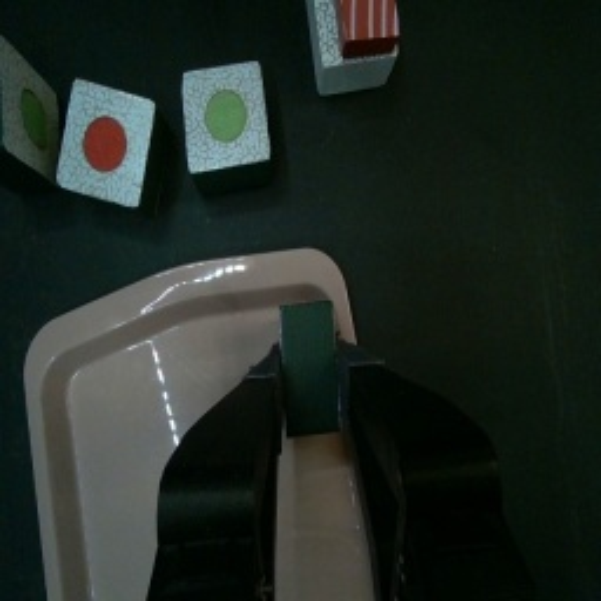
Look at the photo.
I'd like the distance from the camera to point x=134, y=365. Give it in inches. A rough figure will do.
approximately 6 inches

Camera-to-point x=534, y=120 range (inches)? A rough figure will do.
approximately 7 inches

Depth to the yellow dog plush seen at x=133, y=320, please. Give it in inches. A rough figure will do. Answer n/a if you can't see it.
n/a

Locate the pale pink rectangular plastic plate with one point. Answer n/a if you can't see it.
x=142, y=447

